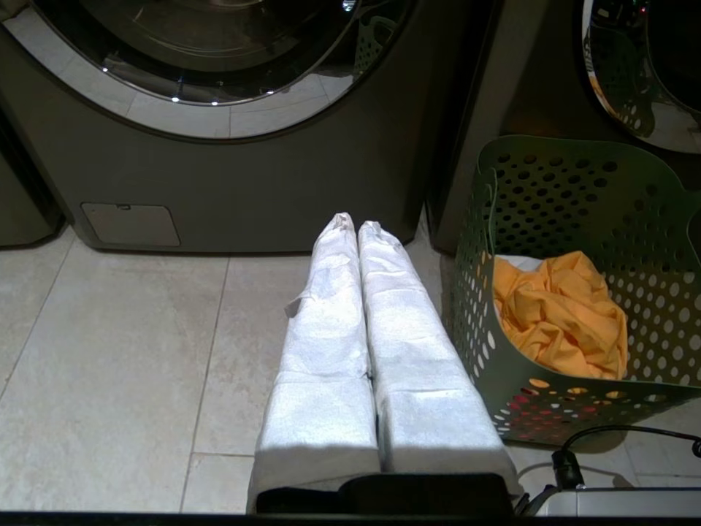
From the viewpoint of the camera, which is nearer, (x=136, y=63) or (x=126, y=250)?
(x=136, y=63)

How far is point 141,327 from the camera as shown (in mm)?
817

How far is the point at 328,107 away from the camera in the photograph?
672 mm

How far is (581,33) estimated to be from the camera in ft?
1.95

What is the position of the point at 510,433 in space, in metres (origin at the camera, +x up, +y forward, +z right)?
(-0.245, 0.698, 0.228)

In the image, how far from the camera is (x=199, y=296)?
34.09 inches

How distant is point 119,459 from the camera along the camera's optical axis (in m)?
0.68

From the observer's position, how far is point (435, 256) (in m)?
0.96

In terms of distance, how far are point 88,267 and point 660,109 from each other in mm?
976

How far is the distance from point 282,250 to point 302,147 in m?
0.25

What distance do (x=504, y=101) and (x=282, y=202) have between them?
37.7cm

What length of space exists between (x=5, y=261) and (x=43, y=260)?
0.245ft

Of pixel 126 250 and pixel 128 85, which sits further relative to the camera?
pixel 126 250

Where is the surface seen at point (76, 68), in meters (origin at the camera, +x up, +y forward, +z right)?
(0.253, 0.587, -0.357)

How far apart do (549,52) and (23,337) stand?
93.5 cm

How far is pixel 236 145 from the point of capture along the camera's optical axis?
71.1cm

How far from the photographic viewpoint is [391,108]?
0.69 m

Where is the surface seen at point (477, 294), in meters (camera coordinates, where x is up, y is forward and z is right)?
(-0.039, 0.609, 0.156)

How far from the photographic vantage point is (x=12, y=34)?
55.1 cm

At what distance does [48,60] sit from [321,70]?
35.1cm
